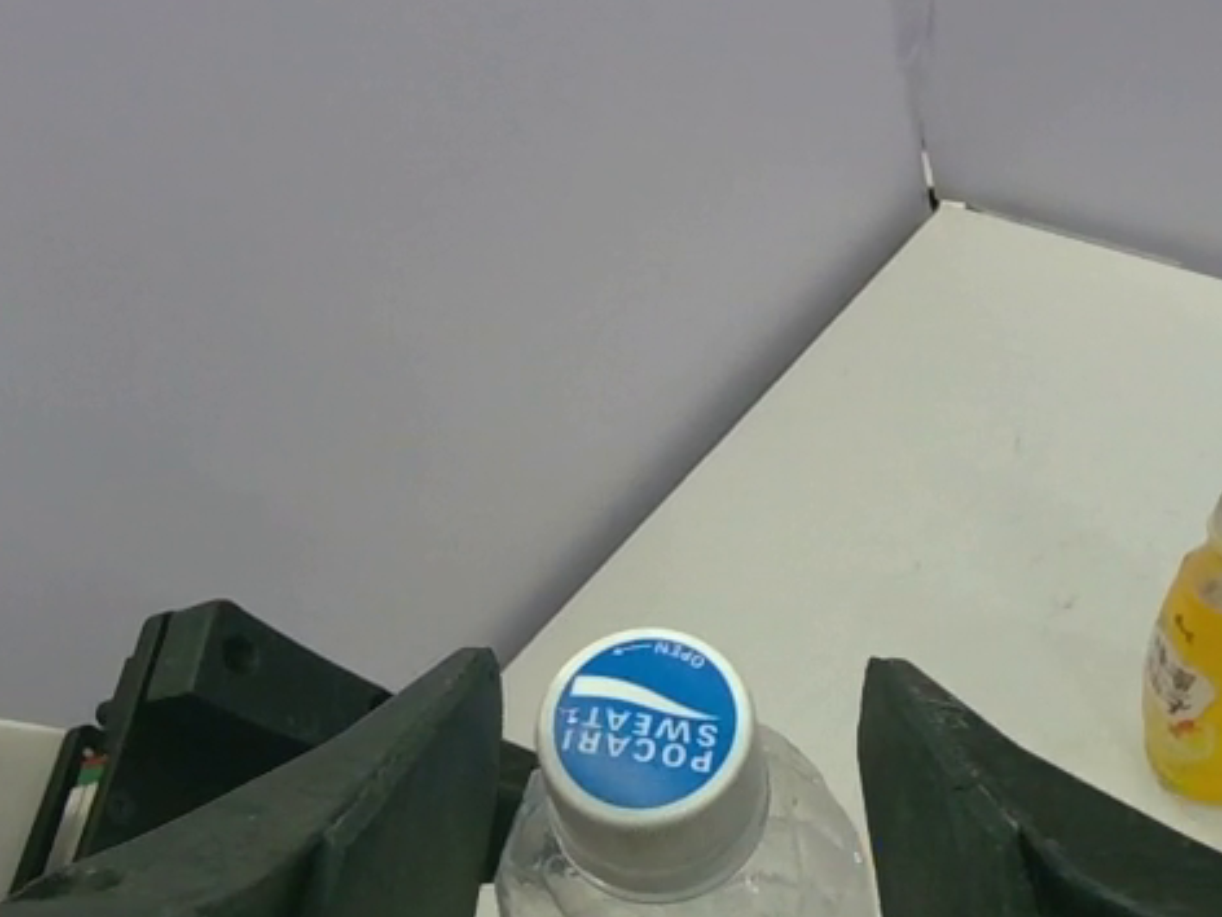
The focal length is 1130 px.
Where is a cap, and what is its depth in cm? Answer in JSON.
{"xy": [648, 752], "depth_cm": 14.8}
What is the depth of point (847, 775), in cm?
64.6
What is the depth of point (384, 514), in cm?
66.1
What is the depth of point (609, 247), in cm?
70.4
